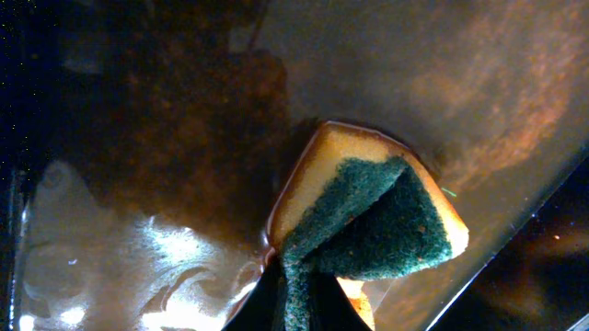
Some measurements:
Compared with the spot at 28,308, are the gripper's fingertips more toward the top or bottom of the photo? Top.
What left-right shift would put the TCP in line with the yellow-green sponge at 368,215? Right 0.022 m.
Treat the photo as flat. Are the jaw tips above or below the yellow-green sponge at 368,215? Below.
